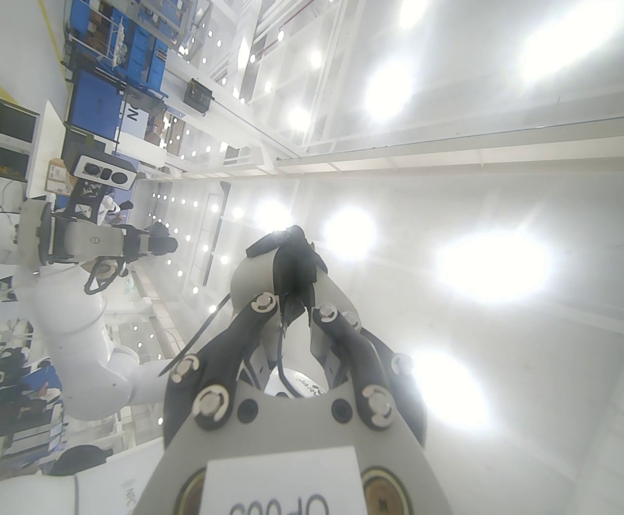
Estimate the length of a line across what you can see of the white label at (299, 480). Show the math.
Physical size ≈ 3.2 cm
Edge pixels: (205, 480), (360, 480)
Size in pixels = 360 − 205 = 155 px
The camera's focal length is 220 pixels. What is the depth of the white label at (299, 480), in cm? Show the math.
Distance from the camera = focal length × physical size ÷ size in pixels = 220 × 3.2 ÷ 155 = 4.5 cm
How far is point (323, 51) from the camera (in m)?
5.056
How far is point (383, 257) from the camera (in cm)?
459.1
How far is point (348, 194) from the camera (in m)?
5.226
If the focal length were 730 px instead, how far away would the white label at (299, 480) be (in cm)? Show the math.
Distance from the camera = focal length × physical size ÷ size in pixels = 730 × 3.2 ÷ 155 = 15.1 cm
